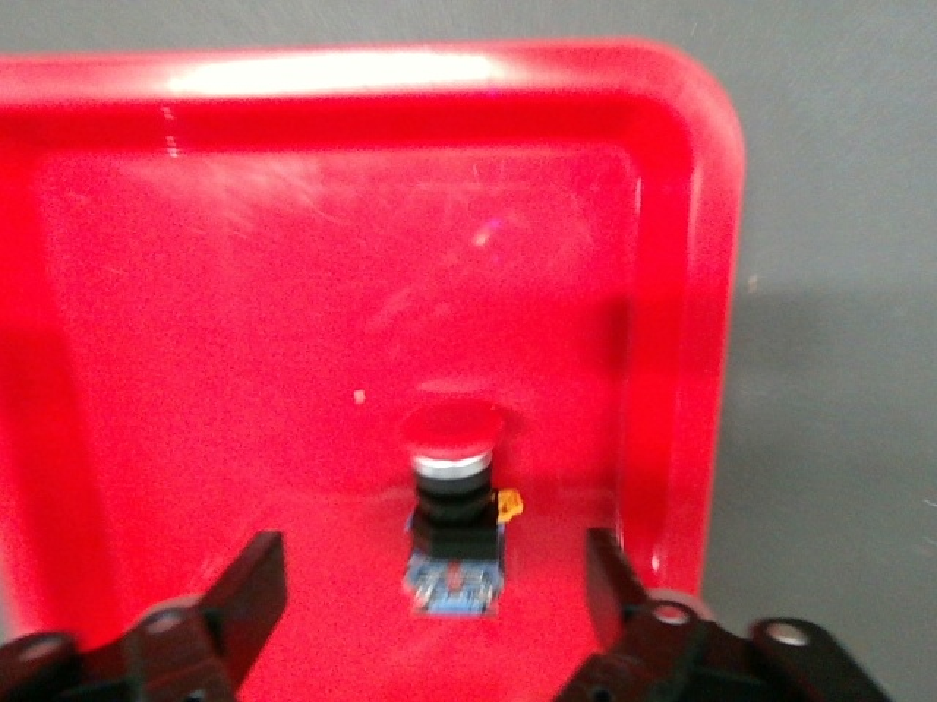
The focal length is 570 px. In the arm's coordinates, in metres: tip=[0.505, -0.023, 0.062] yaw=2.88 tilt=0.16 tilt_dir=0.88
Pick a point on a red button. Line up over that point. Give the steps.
Red button: at (453, 438)
Where the gripper would land: (449, 516)
Gap right in the image ≈ 0.001 m
Gap up in the image ≈ 0.027 m
Image right, in the arm's axes = (cos(yaw), sin(yaw)) = (cos(2.88), sin(2.88)) = (-0.966, 0.259)
Image up, in the arm's axes = (-sin(yaw), cos(yaw)) = (-0.259, -0.966)
Move = gap right · image right + gap up · image up = 0.001 · (-0.966, 0.259) + 0.027 · (-0.259, -0.966) = (-0.008, -0.026) m
Goal = tip + move = (0.505, -0.023) + (-0.008, -0.026) = (0.497, -0.049) m
Length of the move = √((-0.008)² + (-0.026)²) = 0.027 m
Lined up before the move (within 0.02 m)? 0.027 ≥ 0.02, so no
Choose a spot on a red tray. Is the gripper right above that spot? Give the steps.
Red tray: at (220, 293)
Where the gripper would land: (449, 516)
Gap right in the image ≈ -0.086 m
Gap up in the image ≈ 0.074 m
Image right, in the arm's axes = (cos(yaw), sin(yaw)) = (cos(2.88), sin(2.88)) = (-0.966, 0.259)
Image up, in the arm's axes = (-sin(yaw), cos(yaw)) = (-0.259, -0.966)
Move = gap right · image right + gap up · image up = -0.086 · (-0.966, 0.259) + 0.074 · (-0.259, -0.966) = (0.064, -0.094) m
Goal = tip + move = (0.505, -0.023) + (0.064, -0.094) = (0.569, -0.117) m
Length of the move = √(0.064² + (-0.094)²) = 0.114 m
Lined up (within 0.02 m)? 0.114 ≥ 0.02, so no
